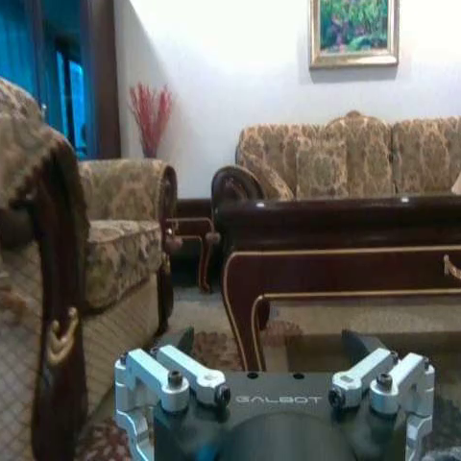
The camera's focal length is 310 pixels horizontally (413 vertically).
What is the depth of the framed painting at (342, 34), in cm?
269.5
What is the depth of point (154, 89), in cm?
286.5
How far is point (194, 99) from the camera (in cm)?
285.4
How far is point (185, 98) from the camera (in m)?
2.86
